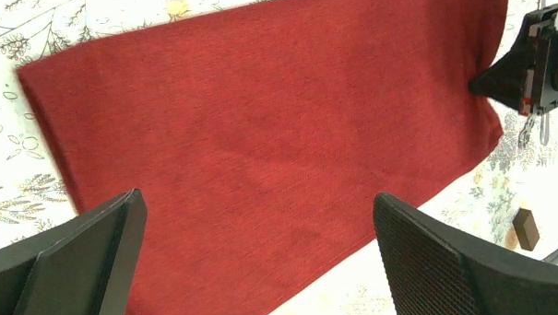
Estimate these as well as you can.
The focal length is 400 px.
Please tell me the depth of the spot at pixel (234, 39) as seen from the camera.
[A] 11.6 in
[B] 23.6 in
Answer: A
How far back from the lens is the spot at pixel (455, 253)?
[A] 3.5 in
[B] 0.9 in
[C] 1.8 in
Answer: A
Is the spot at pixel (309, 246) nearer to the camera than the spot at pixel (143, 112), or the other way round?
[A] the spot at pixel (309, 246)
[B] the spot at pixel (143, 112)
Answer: B
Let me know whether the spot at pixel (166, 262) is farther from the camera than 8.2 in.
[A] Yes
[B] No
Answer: A
